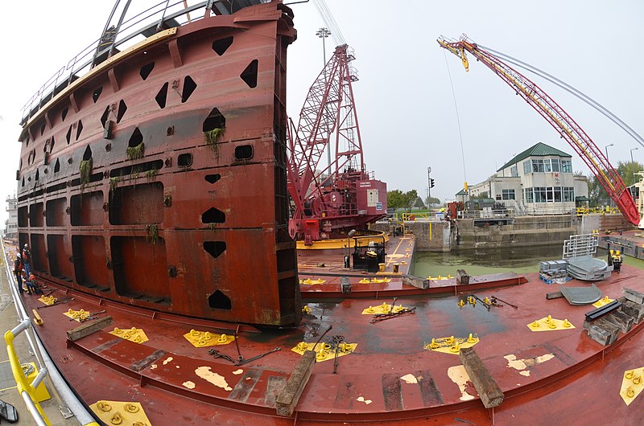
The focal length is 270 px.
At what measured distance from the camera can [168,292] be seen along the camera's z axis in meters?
6.53

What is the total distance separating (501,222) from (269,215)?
31.4 m

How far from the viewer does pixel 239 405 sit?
11.4ft

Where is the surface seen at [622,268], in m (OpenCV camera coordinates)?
(8.61, 1.60, 7.63)

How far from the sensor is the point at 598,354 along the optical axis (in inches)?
157

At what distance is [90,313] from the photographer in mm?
6816

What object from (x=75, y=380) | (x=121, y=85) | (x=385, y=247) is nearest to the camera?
(x=75, y=380)

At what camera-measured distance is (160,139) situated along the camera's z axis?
599cm

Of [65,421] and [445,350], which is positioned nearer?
[65,421]

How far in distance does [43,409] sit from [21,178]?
1546 centimetres

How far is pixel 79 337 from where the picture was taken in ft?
17.1

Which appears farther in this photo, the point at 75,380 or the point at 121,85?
the point at 121,85

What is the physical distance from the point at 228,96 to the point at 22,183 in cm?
1365

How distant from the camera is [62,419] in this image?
2.31 meters

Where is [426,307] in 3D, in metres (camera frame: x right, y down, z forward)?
(2.60, 2.35, 6.63)

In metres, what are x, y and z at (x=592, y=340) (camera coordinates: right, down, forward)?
(4.36, 2.06, 4.30)

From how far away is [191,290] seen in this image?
5.66m

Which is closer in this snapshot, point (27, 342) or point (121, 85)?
point (27, 342)

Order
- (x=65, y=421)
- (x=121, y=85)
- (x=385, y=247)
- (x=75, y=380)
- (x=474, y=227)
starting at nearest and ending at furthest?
(x=65, y=421), (x=75, y=380), (x=121, y=85), (x=385, y=247), (x=474, y=227)

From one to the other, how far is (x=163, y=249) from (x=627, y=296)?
9.96 meters

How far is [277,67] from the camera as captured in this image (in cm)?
563

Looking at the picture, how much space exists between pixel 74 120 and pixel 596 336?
14.1m

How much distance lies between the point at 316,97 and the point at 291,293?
87.8 feet
